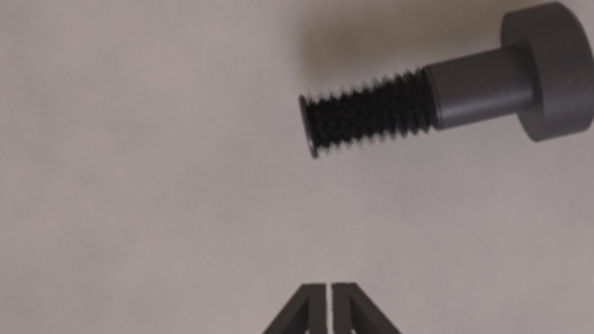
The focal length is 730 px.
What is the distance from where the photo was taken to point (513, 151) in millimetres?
233

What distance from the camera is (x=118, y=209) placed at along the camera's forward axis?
0.24m

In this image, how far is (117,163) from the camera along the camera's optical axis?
23.6 cm

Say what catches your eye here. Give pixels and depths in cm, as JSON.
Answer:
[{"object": "bolt", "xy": [475, 87], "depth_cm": 19.9}]

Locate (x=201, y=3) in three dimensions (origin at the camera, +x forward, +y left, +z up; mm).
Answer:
(222, 29, 50)

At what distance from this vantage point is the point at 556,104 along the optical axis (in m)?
0.19

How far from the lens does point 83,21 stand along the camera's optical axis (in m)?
0.22

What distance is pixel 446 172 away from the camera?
0.23m

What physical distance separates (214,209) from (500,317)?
101 mm

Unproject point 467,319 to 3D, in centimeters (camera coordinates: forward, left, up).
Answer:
(24.8, -5.7, -5.1)

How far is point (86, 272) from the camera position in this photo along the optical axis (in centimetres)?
24.5

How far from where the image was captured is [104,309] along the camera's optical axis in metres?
0.25
